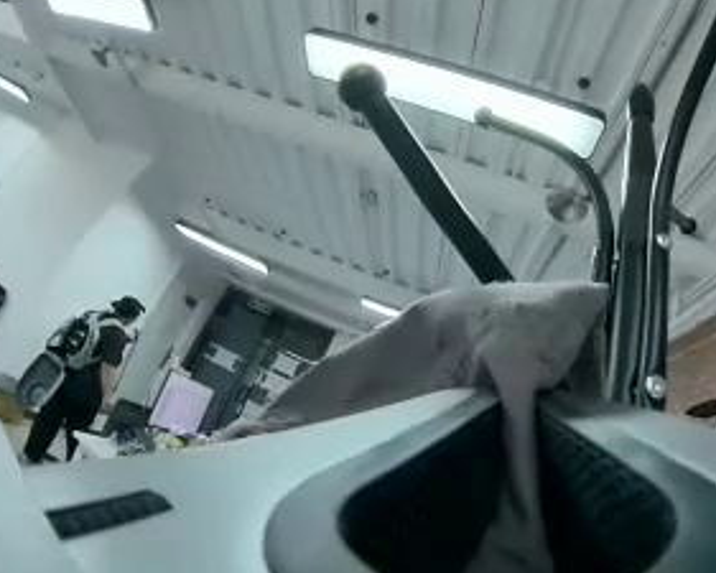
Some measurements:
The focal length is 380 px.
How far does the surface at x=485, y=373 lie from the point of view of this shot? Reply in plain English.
The surface at x=485, y=373 is at a depth of 0.3 feet.

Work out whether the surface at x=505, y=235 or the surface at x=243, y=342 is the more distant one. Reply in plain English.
Given the surface at x=505, y=235 and the surface at x=243, y=342, the farther one from the lens is the surface at x=243, y=342.

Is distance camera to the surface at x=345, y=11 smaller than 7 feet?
yep

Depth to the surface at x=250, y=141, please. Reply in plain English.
Measured from the camera, the surface at x=250, y=141 is 9.8 feet away.

